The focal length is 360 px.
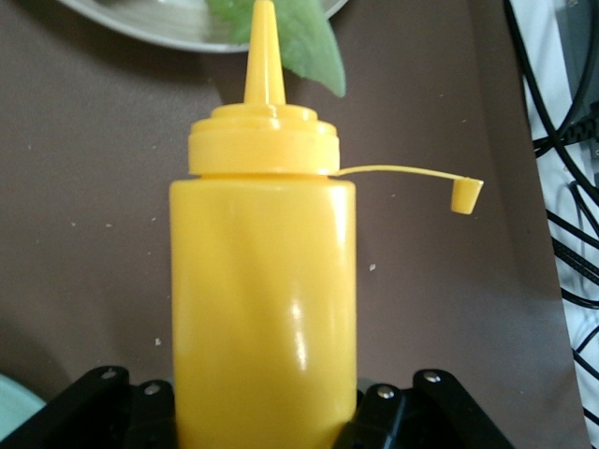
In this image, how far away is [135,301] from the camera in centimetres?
17.5

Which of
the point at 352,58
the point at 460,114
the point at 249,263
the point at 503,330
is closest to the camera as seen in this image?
the point at 249,263

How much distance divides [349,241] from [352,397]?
0.042 meters

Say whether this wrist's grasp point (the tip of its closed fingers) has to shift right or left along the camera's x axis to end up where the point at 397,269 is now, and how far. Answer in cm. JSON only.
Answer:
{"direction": "right", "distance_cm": 7.0}

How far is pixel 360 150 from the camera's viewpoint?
0.697ft

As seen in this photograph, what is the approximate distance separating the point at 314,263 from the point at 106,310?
5.28 inches

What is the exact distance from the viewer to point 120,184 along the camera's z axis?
17.1 cm

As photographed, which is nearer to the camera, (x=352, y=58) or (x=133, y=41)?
(x=133, y=41)

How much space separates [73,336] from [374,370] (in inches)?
6.52

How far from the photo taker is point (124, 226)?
0.172m

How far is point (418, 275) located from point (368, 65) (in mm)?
132

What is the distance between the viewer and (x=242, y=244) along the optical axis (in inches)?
3.06

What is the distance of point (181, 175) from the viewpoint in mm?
180

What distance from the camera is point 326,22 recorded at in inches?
5.39

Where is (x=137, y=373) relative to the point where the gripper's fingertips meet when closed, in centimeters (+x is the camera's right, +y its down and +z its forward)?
(-7.0, 1.3, 1.2)

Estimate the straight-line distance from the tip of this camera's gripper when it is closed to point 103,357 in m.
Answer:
0.084

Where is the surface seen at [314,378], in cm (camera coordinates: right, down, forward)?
(0.3, 3.6, 8.6)

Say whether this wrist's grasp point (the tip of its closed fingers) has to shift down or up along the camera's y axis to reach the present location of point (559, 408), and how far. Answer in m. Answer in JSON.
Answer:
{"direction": "down", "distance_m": 0.083}

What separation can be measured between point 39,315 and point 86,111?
0.095 m

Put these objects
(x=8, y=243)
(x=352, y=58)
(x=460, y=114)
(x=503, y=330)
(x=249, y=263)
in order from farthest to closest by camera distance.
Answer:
1. (x=503, y=330)
2. (x=460, y=114)
3. (x=352, y=58)
4. (x=8, y=243)
5. (x=249, y=263)

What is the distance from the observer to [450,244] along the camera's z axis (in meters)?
0.238

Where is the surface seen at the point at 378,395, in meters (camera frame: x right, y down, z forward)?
(0.022, 0.048, 0.102)

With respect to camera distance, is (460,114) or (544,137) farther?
(544,137)

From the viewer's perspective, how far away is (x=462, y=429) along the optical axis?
81 millimetres

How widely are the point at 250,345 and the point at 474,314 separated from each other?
215 millimetres

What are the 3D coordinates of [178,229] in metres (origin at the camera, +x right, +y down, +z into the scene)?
(-0.029, 0.001, 0.084)
